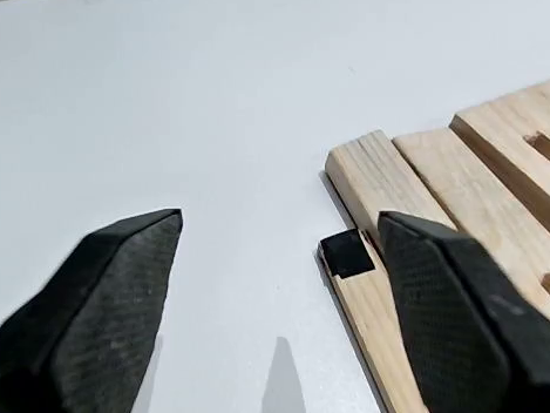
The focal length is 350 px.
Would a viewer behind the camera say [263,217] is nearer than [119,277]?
No

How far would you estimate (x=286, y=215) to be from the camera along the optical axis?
0.20 meters

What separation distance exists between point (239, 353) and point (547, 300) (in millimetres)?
131

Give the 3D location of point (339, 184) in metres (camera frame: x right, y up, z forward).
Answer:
(0.037, 0.013, 0.202)

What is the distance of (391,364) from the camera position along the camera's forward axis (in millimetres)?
139

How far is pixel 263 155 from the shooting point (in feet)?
0.76

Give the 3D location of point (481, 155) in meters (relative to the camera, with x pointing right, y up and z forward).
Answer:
(0.120, 0.030, 0.205)

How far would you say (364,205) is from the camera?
7.08 inches

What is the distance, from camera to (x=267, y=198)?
211 mm

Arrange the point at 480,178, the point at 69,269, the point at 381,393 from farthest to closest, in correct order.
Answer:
the point at 480,178
the point at 381,393
the point at 69,269

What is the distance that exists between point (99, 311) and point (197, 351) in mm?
105

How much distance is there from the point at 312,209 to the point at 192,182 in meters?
0.08

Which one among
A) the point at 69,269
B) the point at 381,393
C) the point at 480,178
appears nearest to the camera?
the point at 69,269

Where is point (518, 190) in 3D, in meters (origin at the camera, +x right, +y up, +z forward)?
(0.128, 0.008, 0.185)

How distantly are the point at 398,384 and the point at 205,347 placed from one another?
8.1 cm

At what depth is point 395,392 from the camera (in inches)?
5.25

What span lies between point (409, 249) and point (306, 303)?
0.320ft

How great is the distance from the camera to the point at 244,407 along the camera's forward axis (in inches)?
5.61

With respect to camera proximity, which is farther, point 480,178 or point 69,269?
point 480,178

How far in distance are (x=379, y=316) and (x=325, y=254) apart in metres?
0.04

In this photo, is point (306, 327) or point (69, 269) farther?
point (306, 327)

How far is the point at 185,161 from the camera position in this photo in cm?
23.1

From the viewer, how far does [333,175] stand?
20.7cm
